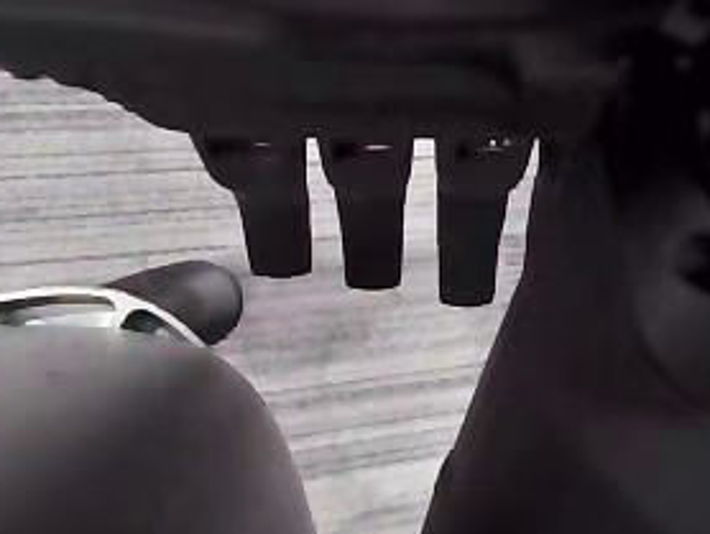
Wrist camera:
Input: How far apart are the spot at pixel <532, 108> and the spot at pixel <683, 448> in real space, point to point, in meters?
Output: 0.032 m.
Input: So how far away from us is the spot at pixel <37, 185> in this picture, in meters?
Output: 0.598 m.
Input: What's the z-distance of the spot at pixel <524, 88> from the camera, in meters?
Output: 0.064 m.
Input: How far away does the spot at pixel <532, 108> sit from the point where this was shot, in meters?
Output: 0.067 m.
Input: The spot at pixel <683, 448> is how far from the camera, in meters?
Output: 0.057 m.
